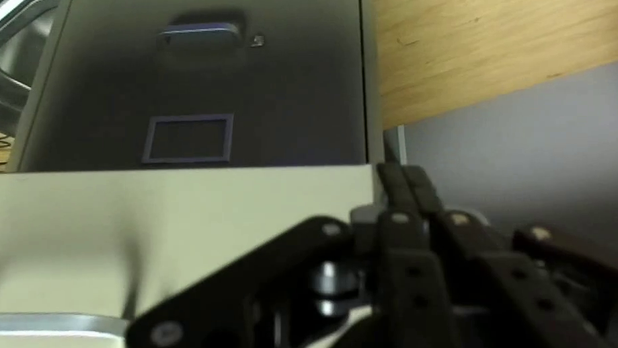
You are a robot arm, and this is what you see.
Prompt: Need the camera-distance difference: the handle at (32,324) minus the point at (578,328).
Response: Around 16.3 cm

Prompt: how far away is the point at (605,44) from the camera in this shot
Response: Around 86.0 cm

Prompt: Which is more close to camera, the point at (155,326) or the point at (366,248)?
Response: The point at (155,326)

Prompt: I need the actual distance from the point at (578,328) to the handle at (32,324), not the on-screen one.
Response: Around 24.8 cm

Prompt: what is distance of the point at (259,258) to the camera
Response: Around 10.9 cm

Prompt: Depth to the point at (199,338), please.
Response: Around 8.7 cm

Prompt: Estimate, in the real 3D scene, the distance from the point at (155,326) to the point at (259,258).
Response: Around 2.8 cm

Prompt: Please tell me the depth of the point at (380,297) as seen from the camera.
Response: Around 9.1 cm

